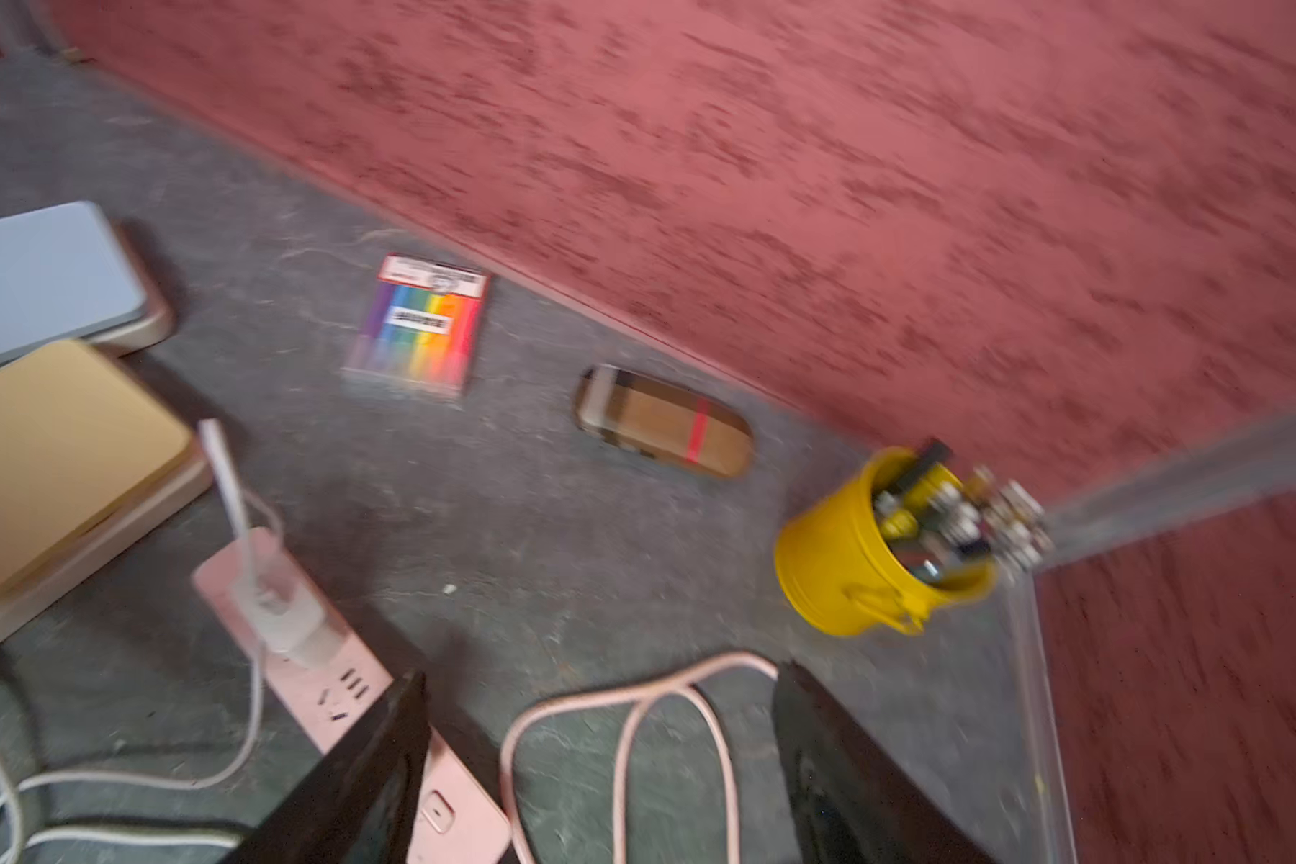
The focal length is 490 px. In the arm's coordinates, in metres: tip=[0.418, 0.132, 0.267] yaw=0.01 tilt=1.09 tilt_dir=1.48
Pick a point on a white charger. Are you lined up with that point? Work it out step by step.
White charger: pixel (280, 599)
Spot straight below the gripper: (518, 762)
Offset right in the image ≈ -0.123 m
Offset up in the image ≈ 0.054 m
Image right, in the arm's axes = (cos(yaw), sin(yaw)) = (cos(0.01), sin(0.01)) = (1.000, 0.010)
Image up, in the arm's axes = (-sin(yaw), cos(yaw)) = (-0.010, 1.000)
Move = offset right × image right + offset up × image up = -0.123 × (1.000, 0.010) + 0.054 × (-0.010, 1.000) = (-0.124, 0.053) m
New position = tip + move = (0.418, 0.132) + (-0.124, 0.053) = (0.294, 0.185) m
Length of the move = √((-0.124)² + 0.053²) = 0.135 m
Lined up (within 0.02 m)? 0.135 ≥ 0.02, so no
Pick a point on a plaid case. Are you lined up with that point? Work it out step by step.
Plaid case: pixel (662, 422)
Spot straight below the gripper: (518, 762)
Offset right in the image ≈ 0.096 m
Offset up in the image ≈ 0.225 m
Image right, in the arm's axes = (cos(yaw), sin(yaw)) = (cos(0.01), sin(0.01)) = (1.000, 0.010)
Image up, in the arm's axes = (-sin(yaw), cos(yaw)) = (-0.010, 1.000)
Move = offset right × image right + offset up × image up = 0.096 × (1.000, 0.010) + 0.225 × (-0.010, 1.000) = (0.094, 0.226) m
New position = tip + move = (0.418, 0.132) + (0.094, 0.226) = (0.512, 0.358) m
Length of the move = √(0.094² + 0.226²) = 0.245 m
Lined up (within 0.02 m)? 0.245 ≥ 0.02, so no
